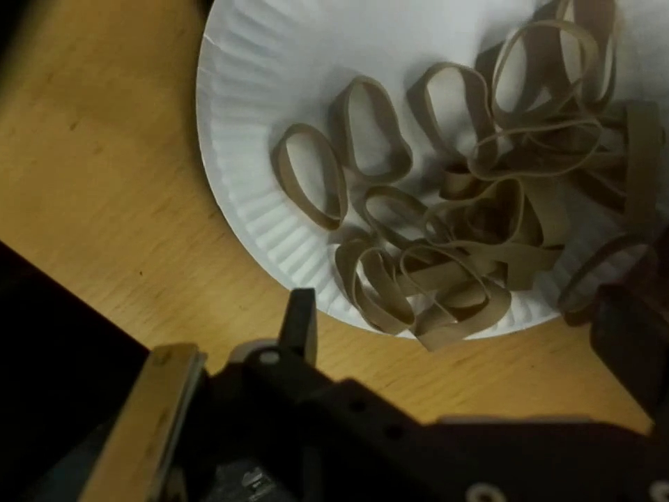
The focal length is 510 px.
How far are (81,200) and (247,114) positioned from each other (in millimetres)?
112

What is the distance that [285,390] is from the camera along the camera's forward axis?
0.334 feet

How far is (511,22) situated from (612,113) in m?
0.061

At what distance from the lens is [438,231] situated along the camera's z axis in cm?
25.7

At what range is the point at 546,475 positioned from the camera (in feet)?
0.255

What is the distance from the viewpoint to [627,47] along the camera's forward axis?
20.9 centimetres

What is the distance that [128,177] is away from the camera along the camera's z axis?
0.276 m

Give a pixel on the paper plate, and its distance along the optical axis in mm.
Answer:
(248, 202), 265 mm

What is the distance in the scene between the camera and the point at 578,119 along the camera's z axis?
22.2 cm

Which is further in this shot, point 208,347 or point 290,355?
point 208,347

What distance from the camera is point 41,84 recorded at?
25.8 centimetres

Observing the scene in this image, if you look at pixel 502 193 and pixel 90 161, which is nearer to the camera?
pixel 502 193

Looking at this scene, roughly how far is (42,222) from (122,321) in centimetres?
7.3

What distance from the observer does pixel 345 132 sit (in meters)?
0.243

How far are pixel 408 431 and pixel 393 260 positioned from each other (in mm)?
192

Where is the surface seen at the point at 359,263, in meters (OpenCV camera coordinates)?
(0.013, 0.007, 0.275)

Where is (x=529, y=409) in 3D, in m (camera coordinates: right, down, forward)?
(0.123, 0.100, 0.317)

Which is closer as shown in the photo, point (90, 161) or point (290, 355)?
point (290, 355)
